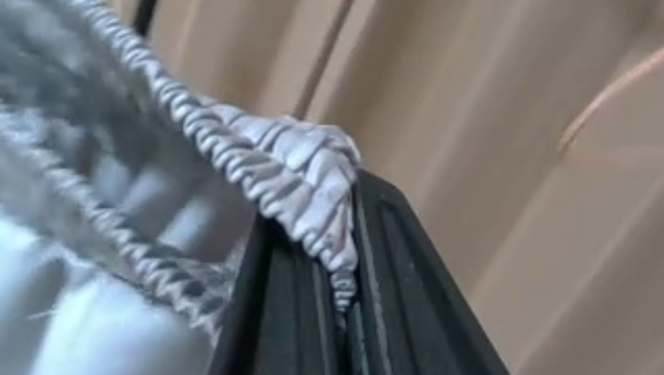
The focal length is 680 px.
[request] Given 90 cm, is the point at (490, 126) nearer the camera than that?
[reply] yes
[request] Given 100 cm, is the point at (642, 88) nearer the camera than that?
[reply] yes
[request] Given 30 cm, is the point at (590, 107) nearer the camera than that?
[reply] no
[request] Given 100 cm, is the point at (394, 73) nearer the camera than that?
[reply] yes
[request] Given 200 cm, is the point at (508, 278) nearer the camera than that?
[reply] yes
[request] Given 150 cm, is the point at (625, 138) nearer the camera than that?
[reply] yes
